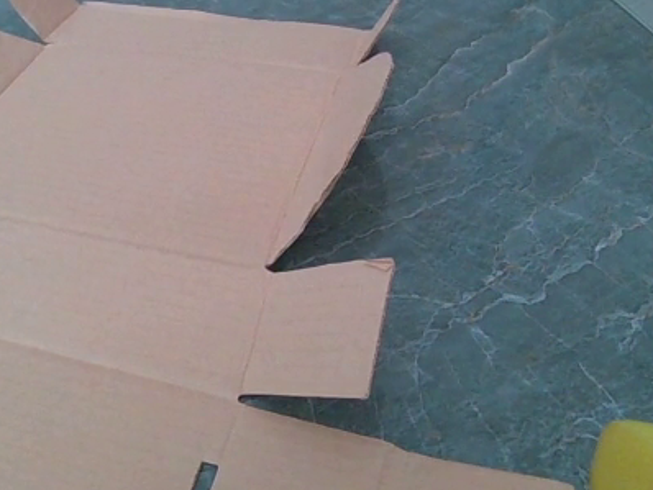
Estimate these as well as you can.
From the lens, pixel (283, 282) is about 194 millimeters away.
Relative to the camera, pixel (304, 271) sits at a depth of 189 millimeters.
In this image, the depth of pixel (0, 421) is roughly 172 millimeters.
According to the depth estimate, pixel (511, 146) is 233 millimeters from the camera.
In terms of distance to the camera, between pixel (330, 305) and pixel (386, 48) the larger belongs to pixel (386, 48).
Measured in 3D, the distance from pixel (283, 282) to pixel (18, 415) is 84 millimeters.
